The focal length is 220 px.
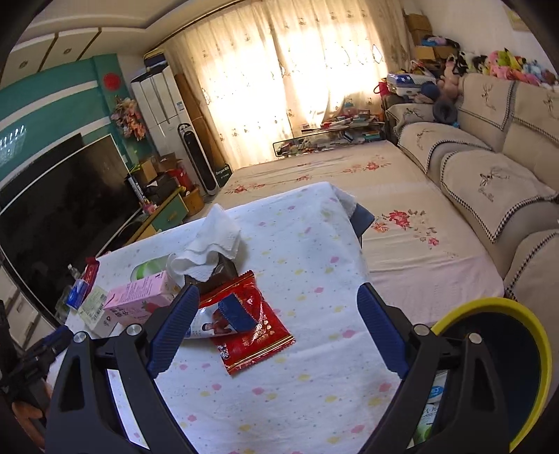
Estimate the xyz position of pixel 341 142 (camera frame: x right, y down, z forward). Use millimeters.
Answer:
(688, -934, 2134)

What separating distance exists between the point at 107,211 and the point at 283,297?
2.011m

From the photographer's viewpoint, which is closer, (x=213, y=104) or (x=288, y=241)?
(x=288, y=241)

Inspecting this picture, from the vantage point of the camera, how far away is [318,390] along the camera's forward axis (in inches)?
5.21

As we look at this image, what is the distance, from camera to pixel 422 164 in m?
1.196

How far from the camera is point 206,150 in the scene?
243.5 centimetres

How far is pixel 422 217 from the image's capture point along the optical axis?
0.948m

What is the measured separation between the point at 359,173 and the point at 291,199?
1387mm

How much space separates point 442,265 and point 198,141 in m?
2.531

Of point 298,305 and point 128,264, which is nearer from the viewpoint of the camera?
point 298,305

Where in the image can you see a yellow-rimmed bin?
(524,335)

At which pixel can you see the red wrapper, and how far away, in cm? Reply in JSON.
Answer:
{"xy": [254, 335], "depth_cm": 18.2}

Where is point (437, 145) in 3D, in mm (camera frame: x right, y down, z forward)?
(997, -517, 991)

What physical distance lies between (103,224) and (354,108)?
114.72 inches

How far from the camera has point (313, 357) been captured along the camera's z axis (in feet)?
0.515

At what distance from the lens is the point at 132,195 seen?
69.81 inches

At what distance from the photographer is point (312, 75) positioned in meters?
2.028

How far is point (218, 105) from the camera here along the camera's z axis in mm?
2368

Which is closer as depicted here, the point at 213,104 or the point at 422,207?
the point at 422,207
